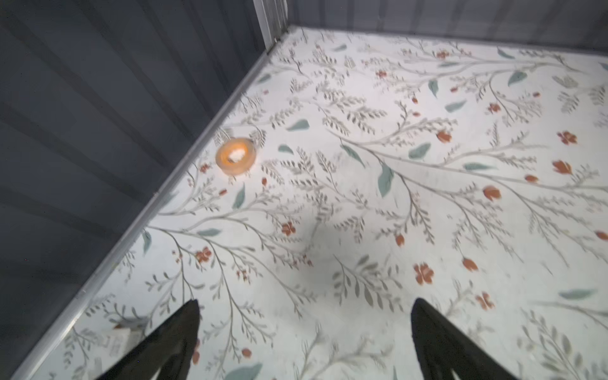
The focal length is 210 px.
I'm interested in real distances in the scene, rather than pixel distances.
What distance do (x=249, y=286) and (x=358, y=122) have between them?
21.7cm

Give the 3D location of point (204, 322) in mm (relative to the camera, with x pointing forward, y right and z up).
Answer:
(190, -89, -110)

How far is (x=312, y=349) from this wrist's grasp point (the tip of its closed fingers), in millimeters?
102

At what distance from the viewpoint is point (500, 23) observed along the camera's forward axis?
321 mm

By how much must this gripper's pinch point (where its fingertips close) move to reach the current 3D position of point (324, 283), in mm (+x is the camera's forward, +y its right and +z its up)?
(97, 19, -27)

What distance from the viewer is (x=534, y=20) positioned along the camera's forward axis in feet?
1.000

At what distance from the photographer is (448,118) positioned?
0.255 meters

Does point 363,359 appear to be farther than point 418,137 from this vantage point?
No

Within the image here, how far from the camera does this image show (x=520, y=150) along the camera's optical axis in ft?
0.731

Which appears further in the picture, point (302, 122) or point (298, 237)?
point (302, 122)

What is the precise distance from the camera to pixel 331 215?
219mm

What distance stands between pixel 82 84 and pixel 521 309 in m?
0.435

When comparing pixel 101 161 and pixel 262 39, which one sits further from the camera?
pixel 262 39

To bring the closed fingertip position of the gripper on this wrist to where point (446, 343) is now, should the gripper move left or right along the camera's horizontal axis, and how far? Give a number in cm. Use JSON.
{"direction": "right", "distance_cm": 4.8}

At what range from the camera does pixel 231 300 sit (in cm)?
19.5

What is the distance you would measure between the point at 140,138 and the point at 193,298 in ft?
0.694

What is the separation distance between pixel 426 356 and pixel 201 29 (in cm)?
41.9

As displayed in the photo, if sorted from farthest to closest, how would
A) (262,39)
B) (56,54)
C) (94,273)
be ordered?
(262,39)
(94,273)
(56,54)

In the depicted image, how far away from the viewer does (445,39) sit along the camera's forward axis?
32.9cm

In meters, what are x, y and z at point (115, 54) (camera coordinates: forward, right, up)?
(0.232, -0.206, 0.138)

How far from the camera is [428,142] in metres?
0.244

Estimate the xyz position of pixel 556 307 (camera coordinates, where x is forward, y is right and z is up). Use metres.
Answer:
(0.160, 0.190, -0.083)

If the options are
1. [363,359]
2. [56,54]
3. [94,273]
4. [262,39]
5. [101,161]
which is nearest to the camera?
[363,359]

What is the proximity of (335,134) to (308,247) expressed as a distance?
0.450 feet

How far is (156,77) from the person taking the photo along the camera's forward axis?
0.278 meters

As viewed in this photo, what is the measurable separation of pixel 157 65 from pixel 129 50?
33mm

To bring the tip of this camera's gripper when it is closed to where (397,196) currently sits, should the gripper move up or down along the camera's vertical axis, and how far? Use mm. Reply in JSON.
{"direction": "up", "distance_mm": 45}
